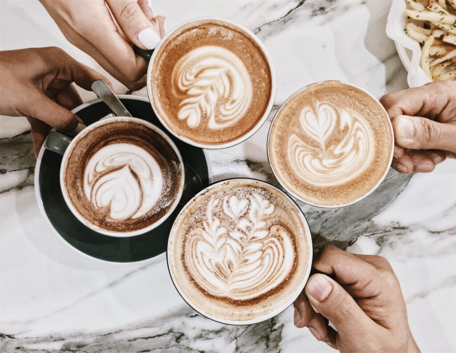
- estimated depth of the cup rim at (279, 308): 33.9 cm
- real distance the white coffee cup at (71, 144) to the cup rim at (279, 308): 19.6 cm
- point (306, 238) distance from viewpoint: 34.6 cm
- estimated depth of point (256, 251): 34.7 cm
- depth reading for the white coffee cup at (71, 144): 32.4 cm
